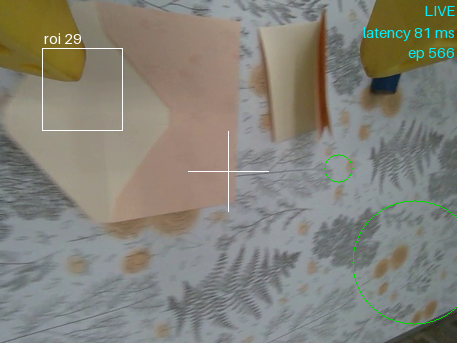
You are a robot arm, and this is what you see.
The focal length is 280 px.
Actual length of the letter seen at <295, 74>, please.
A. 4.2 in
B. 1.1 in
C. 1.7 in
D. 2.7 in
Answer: A. 4.2 in
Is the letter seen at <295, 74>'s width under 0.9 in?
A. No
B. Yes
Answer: A. No
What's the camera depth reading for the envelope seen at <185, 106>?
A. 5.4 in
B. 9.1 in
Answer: B. 9.1 in
